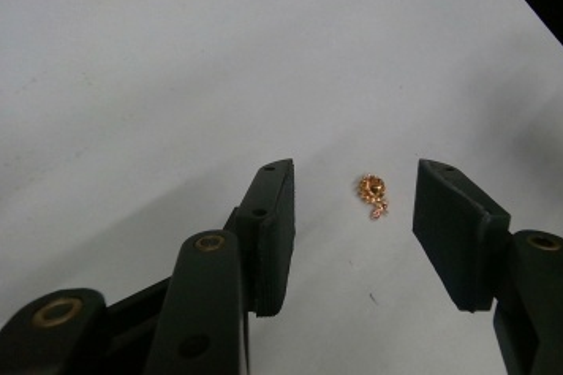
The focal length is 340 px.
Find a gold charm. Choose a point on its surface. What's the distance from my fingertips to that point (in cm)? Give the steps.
Where the fingertips would meet: at (361, 208), depth ≈ 11.4 cm
Gold charm: at (372, 192), depth ≈ 16.8 cm
Forward = object depth − fingertip depth = 16.8 − 11.4 = 5.4 cm
Right of the fingertips ≈ 1.0 cm
Down from the fingertips ≈ -0.4 cm
Distance = √(forward² + right² + down²) = √(5.4² + 1.0² + (-0.4)²) = 5.5 cm
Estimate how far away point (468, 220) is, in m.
0.058
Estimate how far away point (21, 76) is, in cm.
12.2
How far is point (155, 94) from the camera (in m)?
0.140
